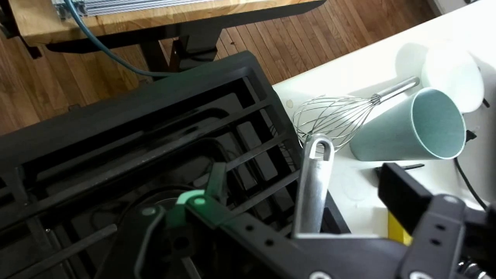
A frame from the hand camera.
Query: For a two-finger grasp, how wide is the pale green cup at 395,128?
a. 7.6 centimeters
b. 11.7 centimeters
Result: a
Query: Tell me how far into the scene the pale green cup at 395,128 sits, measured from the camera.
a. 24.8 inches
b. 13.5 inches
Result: b
